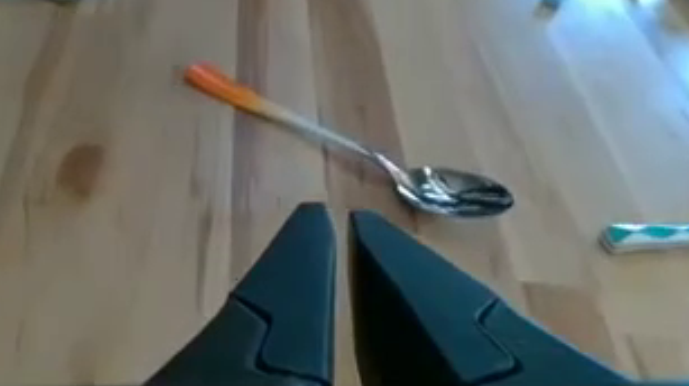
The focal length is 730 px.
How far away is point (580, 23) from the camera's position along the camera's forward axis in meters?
0.540

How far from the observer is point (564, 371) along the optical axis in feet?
0.210

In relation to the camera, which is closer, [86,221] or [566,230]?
[86,221]

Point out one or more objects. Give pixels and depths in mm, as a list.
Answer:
- orange-handled spoon (340,146): 363 mm

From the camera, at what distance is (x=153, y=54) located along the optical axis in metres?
0.366

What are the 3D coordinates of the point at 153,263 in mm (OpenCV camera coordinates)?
(-74, 27, 283)

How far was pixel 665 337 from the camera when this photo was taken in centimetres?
34.5

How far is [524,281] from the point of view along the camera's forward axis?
13.41 inches

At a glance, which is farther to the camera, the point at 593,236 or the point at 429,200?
the point at 593,236

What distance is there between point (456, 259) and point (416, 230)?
22mm

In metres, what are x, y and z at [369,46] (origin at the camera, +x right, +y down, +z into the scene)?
(0.015, -0.089, 0.434)

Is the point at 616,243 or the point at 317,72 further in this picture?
the point at 317,72

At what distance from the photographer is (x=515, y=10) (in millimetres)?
525

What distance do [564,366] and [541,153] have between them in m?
0.360

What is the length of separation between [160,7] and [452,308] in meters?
0.361

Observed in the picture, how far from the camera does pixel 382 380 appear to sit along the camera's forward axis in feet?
0.274

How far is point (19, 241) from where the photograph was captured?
0.269 metres

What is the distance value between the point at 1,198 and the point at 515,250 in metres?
0.228
